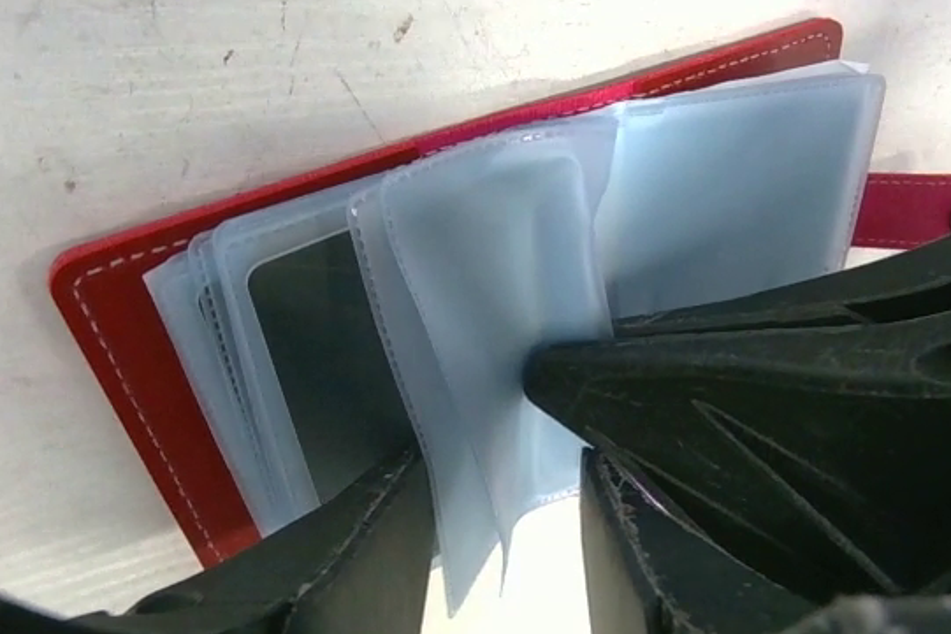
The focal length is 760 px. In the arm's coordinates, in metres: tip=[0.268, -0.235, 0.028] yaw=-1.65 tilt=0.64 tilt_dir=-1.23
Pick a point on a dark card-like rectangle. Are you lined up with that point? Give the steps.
Dark card-like rectangle: pixel (317, 364)
Going straight down, the gripper lands at: (480, 434)
Error right in the picture ≈ -0.029 m
Error up in the picture ≈ 0.027 m
Picture right, in the arm's axes = (cos(yaw), sin(yaw)) = (cos(-1.65), sin(-1.65)) = (-0.079, -0.997)
Picture up, in the arm's axes = (-sin(yaw), cos(yaw)) = (0.997, -0.079)
Move = error right × picture right + error up × picture up = -0.029 × (-0.079, -0.997) + 0.027 × (0.997, -0.079) = (0.029, 0.027) m
Target = tip + move = (0.268, -0.235) + (0.029, 0.027) = (0.297, -0.208) m
Length of the move = √(0.029² + 0.027²) = 0.040 m
Lined up (within 0.02 m)? 0.040 ≥ 0.02, so no
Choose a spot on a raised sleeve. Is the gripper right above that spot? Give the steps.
Raised sleeve: pixel (486, 294)
Going straight down, the gripper lands at: (480, 434)
Error right in the picture ≈ 0.004 m
Error up in the picture ≈ 0.031 m
Picture right, in the arm's axes = (cos(yaw), sin(yaw)) = (cos(-1.65), sin(-1.65)) = (-0.079, -0.997)
Picture up, in the arm's axes = (-sin(yaw), cos(yaw)) = (0.997, -0.079)
Move = error right × picture right + error up × picture up = 0.004 × (-0.079, -0.997) + 0.031 × (0.997, -0.079) = (0.031, -0.006) m
Target = tip + move = (0.268, -0.235) + (0.031, -0.006) = (0.299, -0.241) m
Length of the move = √(0.031² + (-0.006)²) = 0.032 m
Lined up (within 0.02 m)? 0.032 ≥ 0.02, so no
